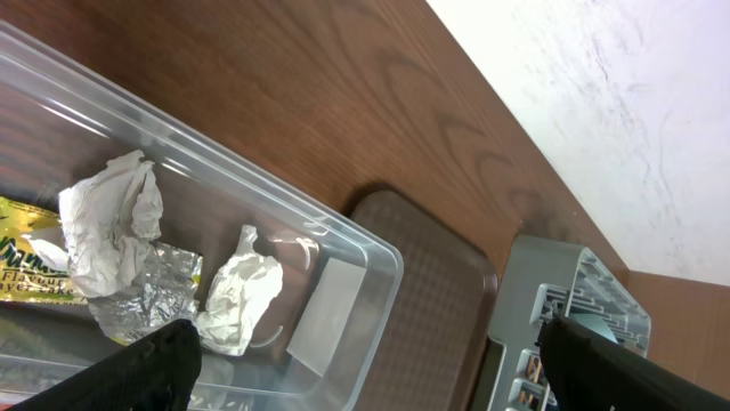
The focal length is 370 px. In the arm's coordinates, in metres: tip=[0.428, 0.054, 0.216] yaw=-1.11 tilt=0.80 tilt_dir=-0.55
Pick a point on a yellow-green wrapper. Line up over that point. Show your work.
Yellow-green wrapper: at (31, 283)
Where the gripper would land: (163, 238)
Offset right in the image ~ -0.068 m
Offset up in the image ~ -0.021 m
Image right, in the arm's axes = (cos(yaw), sin(yaw)) = (cos(-1.11), sin(-1.11)) = (0.445, -0.896)
Image up, in the arm's axes = (-sin(yaw), cos(yaw)) = (0.896, 0.445)
Move = offset right * image right + offset up * image up = -0.068 * (0.445, -0.896) + (-0.021) * (0.896, 0.445) = (-0.049, 0.052) m
New position = tip + move = (0.428, 0.054) + (-0.049, 0.052) = (0.379, 0.106) m
Length of the move = sqrt((-0.049)**2 + 0.052**2) = 0.071 m
Lined up before moving (within 0.02 m)? 0.071 >= 0.02, so no
